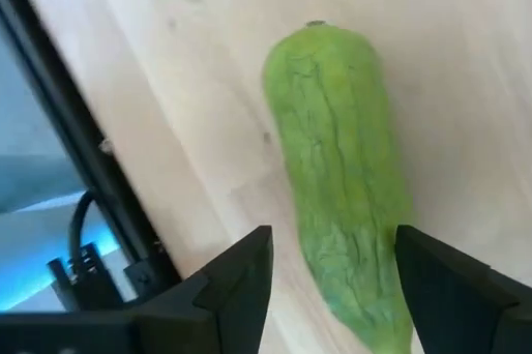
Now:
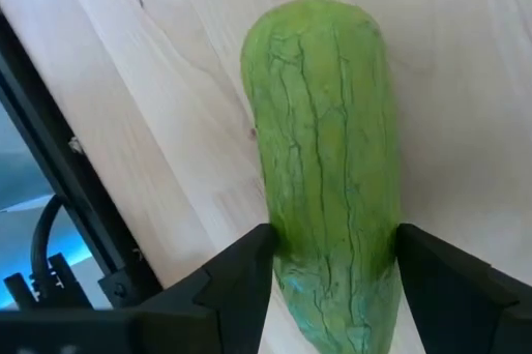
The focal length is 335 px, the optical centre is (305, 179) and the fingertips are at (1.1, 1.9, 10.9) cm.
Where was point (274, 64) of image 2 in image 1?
[294, 78]
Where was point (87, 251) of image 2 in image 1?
[115, 242]
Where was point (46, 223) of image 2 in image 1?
[79, 216]
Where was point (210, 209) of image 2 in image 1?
[227, 204]
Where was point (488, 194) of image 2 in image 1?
[473, 189]
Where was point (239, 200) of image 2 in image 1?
[254, 196]
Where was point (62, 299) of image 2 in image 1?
[95, 283]
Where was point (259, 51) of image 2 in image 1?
[279, 69]
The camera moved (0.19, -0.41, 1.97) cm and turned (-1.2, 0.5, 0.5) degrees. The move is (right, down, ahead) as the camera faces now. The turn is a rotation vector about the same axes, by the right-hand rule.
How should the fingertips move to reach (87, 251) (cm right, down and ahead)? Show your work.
In image 1: (115, 242)
Lens distortion: small
Without the rotation = (115, 242) rotated by (1.2, -0.5, -0.5) degrees = (112, 237)
Disparity in x = 112 - 87 = 25 px
Pixels from centre = 112 - 305 = -193 px
Depth = (focal length × move right - pixels from centre × move ahead) / disparity = (335 × 0.19 - (-193) × 1.97) / 25 = (63.65 - (-380.21)) / 25 = 443.86 / 25 = 17.8 cm
Right of the camera ≈ -11.8 cm
Down from the camera ≈ 3.8 cm
Offset = (right, down, depth) - fingertips = (-11.8, 3.8, 17.8) - (1.1, 1.9, 10.9) = (-12.9, 1.9, 6.9) cm
Between the fingers? no
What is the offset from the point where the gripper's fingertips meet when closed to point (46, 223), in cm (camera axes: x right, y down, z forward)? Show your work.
In image 1: (79, 216)
Lens distortion: small
Without the rotation = (79, 216) rotated by (1.2, -0.5, -0.5) degrees = (76, 211)
Disparity in x = 76 - 46 = 30 px
Pixels from centre = 76 - 305 = -229 px
Depth = (focal length × move right - pixels from centre × move ahead) / disparity = (335 × 0.19 - (-229) × 1.97) / 30 = (63.65 - (-451.13)) / 30 = 514.78 / 30 = 17.2 cm
Right of the camera ≈ -13.5 cm
Down from the camera ≈ 2.3 cm
Offset = (right, down, depth) - fingertips = (-13.5, 2.3, 17.2) - (1.1, 1.9, 10.9) = (-14.6, 0.4, 6.3) cm
Between the fingers? no
